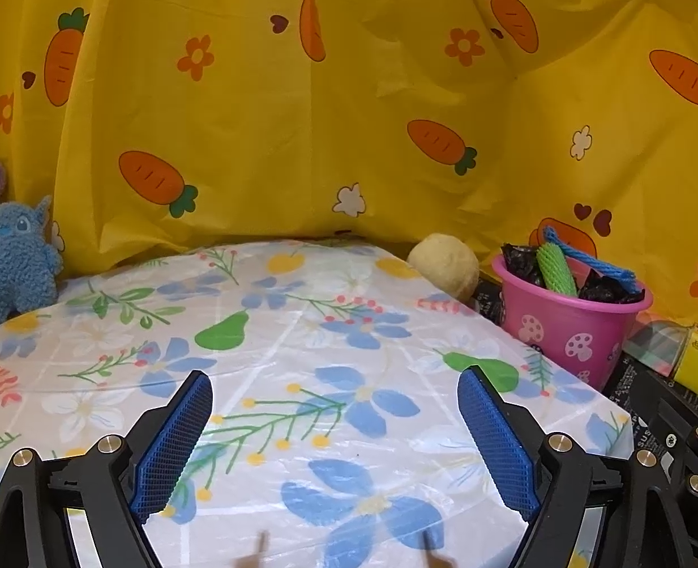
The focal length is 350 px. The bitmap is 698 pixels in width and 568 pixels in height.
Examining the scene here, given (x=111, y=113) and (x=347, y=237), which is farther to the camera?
(x=347, y=237)

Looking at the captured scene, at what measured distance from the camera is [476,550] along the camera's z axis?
155mm

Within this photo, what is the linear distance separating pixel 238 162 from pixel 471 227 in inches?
20.55

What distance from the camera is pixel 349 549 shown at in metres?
0.16

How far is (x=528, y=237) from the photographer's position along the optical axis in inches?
25.61

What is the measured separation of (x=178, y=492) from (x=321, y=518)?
0.10 metres

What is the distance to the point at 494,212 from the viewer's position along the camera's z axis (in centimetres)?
72.3

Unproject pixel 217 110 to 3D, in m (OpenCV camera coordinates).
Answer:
(-0.210, -0.281, 0.479)

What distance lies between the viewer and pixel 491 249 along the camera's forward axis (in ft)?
2.50

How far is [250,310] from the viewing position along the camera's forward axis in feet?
1.43

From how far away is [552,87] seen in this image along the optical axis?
52.8 centimetres

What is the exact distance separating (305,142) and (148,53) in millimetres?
339

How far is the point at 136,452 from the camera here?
6.7 centimetres

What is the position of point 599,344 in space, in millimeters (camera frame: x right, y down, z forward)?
(289, 69, 316)

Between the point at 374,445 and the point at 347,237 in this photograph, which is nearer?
the point at 374,445

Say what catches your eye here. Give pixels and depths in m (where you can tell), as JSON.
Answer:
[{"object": "floral tablecloth", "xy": [283, 353], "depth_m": 0.351}, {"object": "green foam net", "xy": [556, 269]}, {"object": "blue net", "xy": [595, 261]}, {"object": "blue plush", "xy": [9, 268]}, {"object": "cream plush ball", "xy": [445, 262], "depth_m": 0.593}]

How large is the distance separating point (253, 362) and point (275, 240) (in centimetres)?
32.7

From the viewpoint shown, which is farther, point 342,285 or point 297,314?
point 342,285
